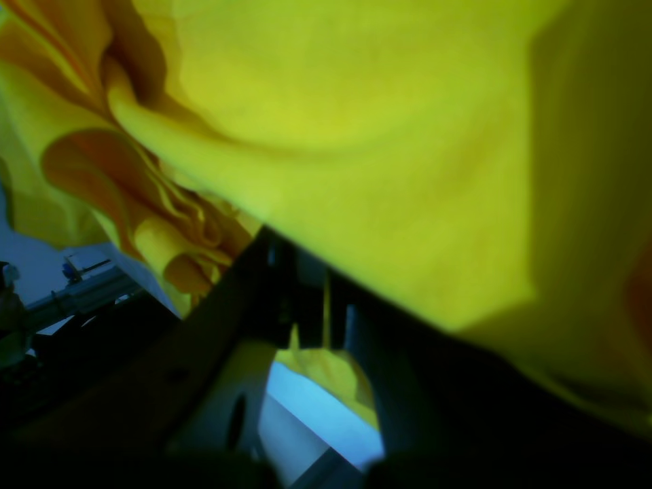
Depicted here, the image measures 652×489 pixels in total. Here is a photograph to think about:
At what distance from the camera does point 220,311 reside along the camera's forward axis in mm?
71

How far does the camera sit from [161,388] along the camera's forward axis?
0.06 m

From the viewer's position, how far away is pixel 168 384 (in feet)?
0.18

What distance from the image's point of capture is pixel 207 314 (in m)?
0.07

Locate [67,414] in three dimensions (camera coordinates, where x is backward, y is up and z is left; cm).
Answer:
(-5.0, -2.3, 3.6)

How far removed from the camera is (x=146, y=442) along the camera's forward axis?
47 millimetres

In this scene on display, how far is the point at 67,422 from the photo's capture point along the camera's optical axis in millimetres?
49

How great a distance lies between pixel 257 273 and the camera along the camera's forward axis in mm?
82

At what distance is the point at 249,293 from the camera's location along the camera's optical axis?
0.249 ft

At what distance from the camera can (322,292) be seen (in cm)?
9.4
